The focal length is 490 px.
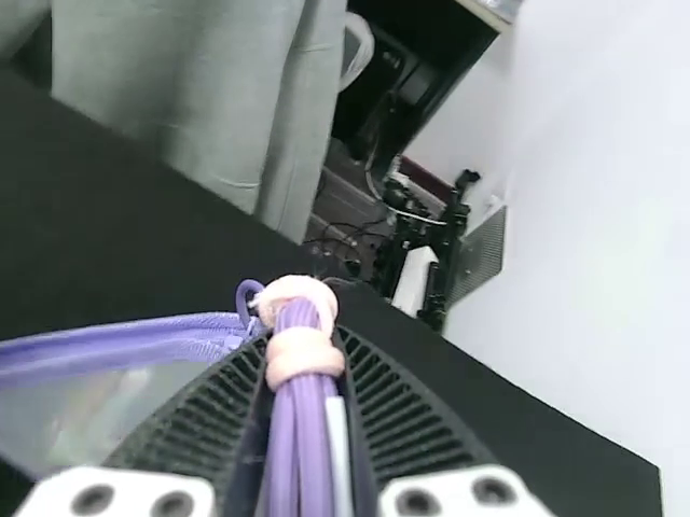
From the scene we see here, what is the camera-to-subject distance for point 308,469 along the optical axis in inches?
3.68

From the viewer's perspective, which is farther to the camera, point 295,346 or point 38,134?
point 38,134

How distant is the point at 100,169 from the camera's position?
1.576ft

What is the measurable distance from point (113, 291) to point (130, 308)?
2.1 cm

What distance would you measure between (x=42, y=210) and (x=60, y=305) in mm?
97

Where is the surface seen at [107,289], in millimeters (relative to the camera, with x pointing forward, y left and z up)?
(416, 196, -32)

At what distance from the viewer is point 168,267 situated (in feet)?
1.479

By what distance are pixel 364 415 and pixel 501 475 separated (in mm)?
29

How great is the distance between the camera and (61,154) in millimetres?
472

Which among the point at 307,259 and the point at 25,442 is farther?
the point at 307,259

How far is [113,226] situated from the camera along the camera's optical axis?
0.452 m

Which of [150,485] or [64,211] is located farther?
[64,211]

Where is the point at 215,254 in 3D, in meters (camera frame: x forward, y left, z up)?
(0.480, 0.121, -0.003)

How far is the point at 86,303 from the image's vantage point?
40.2 cm

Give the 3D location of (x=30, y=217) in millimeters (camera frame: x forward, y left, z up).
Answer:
(424, 266, 30)

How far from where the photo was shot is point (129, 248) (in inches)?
17.57

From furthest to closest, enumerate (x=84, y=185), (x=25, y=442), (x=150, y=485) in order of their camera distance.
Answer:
(x=84, y=185) → (x=25, y=442) → (x=150, y=485)

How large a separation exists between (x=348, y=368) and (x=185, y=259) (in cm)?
38.2

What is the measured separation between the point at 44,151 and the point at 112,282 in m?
0.155

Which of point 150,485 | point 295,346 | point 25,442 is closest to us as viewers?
point 150,485

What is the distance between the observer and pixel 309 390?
104 millimetres

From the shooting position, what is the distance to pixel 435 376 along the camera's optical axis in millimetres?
506

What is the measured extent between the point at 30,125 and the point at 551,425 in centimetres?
62.0
